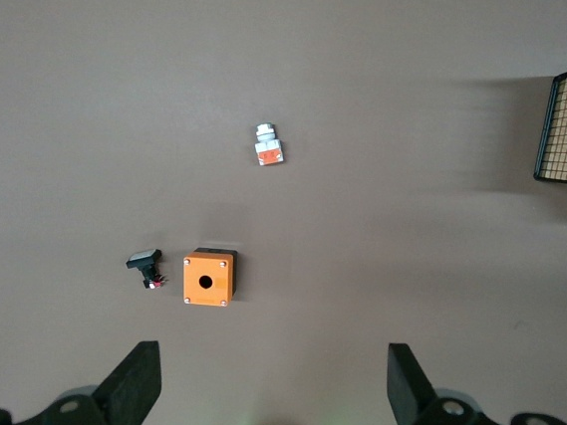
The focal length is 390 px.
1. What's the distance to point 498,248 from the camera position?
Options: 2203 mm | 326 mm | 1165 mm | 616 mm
616 mm
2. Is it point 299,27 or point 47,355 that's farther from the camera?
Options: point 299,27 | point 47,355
point 47,355
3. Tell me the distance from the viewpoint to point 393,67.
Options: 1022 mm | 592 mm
592 mm
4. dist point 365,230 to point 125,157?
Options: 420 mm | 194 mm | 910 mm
420 mm
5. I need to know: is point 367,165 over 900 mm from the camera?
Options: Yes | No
No
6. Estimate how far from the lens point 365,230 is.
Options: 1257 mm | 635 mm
635 mm
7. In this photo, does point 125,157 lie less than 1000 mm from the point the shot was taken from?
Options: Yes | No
Yes
